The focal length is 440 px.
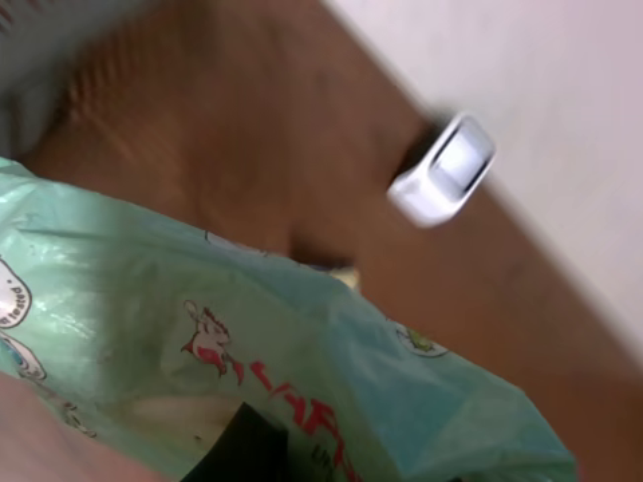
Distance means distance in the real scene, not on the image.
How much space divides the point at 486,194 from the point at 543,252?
0.541ft

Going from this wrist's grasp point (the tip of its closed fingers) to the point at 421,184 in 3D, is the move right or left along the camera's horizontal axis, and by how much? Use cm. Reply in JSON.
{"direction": "right", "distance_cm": 12.9}

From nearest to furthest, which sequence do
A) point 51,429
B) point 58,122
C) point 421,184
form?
1. point 51,429
2. point 58,122
3. point 421,184

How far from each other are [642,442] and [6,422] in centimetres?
106.2

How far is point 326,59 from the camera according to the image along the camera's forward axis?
0.570m

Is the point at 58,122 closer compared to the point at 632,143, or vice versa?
the point at 58,122

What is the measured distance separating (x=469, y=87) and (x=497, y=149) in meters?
0.113

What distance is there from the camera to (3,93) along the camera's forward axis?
1.229 feet

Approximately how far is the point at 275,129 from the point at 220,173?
0.092 m

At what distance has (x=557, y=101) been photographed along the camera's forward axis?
54.4 cm

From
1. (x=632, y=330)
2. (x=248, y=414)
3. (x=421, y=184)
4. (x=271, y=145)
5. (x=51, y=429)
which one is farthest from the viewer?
(x=632, y=330)

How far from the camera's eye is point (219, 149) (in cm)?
48.1

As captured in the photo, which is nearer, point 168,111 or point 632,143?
point 168,111

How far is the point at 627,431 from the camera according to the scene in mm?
839

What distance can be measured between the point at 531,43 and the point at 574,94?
8.5 cm

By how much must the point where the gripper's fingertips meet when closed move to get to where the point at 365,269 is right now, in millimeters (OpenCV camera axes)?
(58, 3, 469)

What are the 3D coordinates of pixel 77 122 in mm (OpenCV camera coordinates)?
(-235, -114, 410)

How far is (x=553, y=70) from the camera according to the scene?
1.689ft

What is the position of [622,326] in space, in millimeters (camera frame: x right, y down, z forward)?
(587, 167, 852)

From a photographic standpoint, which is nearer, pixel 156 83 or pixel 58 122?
pixel 58 122

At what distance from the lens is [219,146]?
481mm

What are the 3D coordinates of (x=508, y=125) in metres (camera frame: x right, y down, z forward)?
(0.260, -0.161, 0.607)

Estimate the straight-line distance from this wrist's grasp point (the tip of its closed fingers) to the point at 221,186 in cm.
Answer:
40.8

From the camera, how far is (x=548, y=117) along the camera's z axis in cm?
56.8

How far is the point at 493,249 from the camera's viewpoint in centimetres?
69.8

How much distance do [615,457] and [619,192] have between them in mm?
528

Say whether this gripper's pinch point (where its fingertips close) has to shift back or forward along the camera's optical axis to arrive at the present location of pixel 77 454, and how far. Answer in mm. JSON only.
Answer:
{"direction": "forward", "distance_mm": 284}
